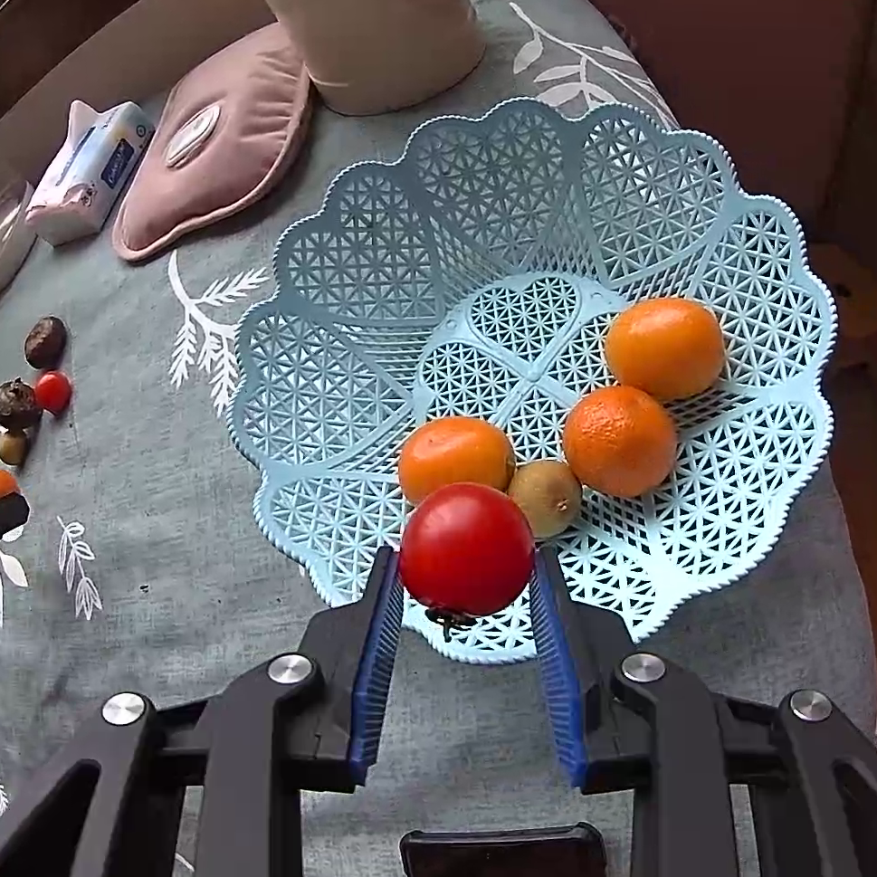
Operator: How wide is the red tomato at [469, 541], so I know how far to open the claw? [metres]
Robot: 0.028 metres
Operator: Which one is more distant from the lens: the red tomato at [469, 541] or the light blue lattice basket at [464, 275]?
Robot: the light blue lattice basket
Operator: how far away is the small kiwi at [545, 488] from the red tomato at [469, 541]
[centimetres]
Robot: 8.1 centimetres
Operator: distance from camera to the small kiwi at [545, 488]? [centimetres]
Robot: 18.6 centimetres
